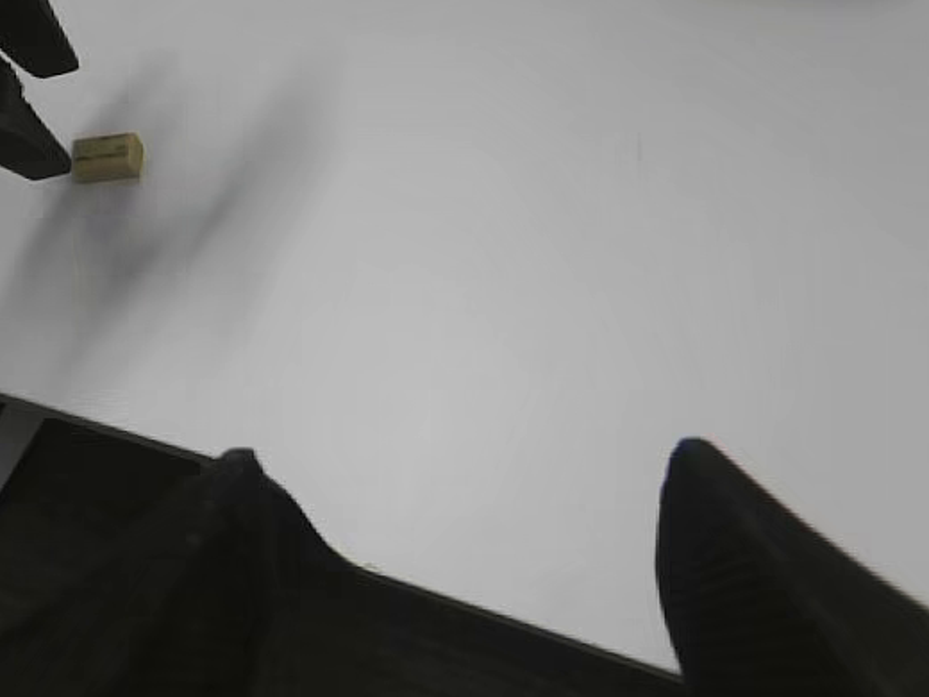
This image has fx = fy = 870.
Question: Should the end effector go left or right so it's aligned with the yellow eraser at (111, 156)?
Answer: Left

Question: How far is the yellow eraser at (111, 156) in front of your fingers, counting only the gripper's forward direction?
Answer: About 34.5 centimeters

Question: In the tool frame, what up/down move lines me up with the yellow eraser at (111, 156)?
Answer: 3.2 centimeters down

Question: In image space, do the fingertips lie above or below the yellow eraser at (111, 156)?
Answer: Below

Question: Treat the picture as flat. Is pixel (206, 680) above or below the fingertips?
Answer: Below

